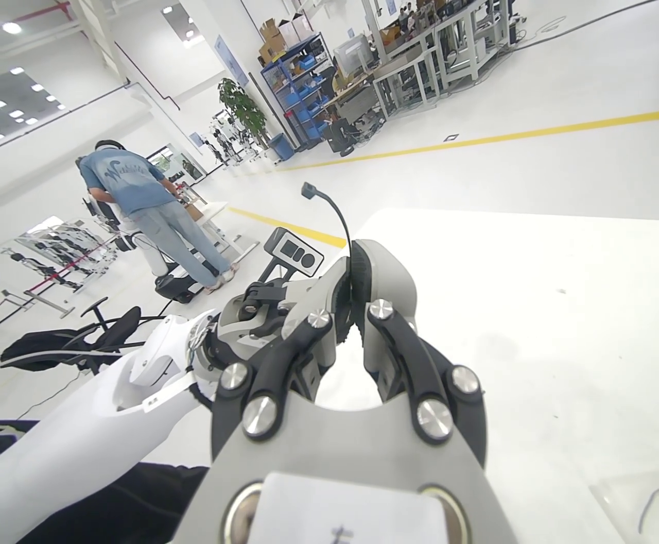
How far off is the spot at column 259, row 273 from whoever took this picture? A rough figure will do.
2.4 metres.
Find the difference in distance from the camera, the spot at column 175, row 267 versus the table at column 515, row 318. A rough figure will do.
2.3 metres.
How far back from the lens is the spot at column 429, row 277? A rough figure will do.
0.5 metres.
